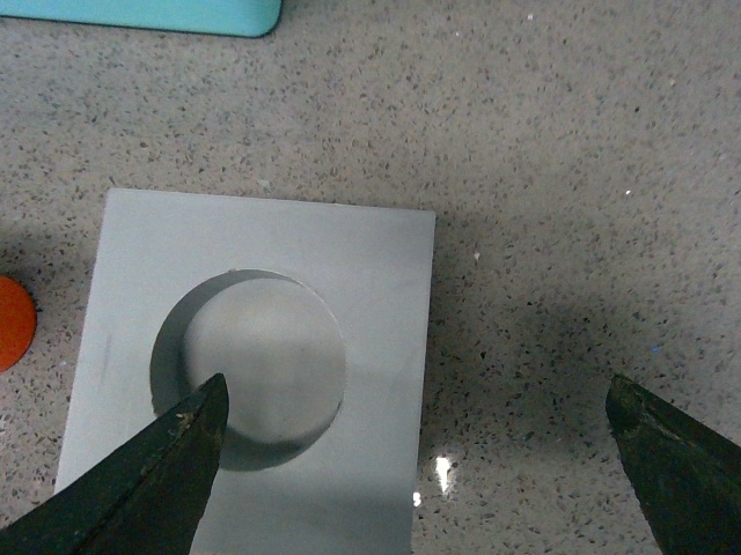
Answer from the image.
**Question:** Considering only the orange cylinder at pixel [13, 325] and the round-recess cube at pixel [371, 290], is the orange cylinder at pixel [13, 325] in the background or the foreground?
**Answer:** the background

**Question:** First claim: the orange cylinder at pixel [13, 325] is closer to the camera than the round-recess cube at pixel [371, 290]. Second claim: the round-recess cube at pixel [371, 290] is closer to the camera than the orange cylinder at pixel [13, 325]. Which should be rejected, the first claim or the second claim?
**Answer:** the first claim

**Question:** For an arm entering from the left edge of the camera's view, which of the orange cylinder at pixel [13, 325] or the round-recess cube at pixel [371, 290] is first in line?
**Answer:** the orange cylinder

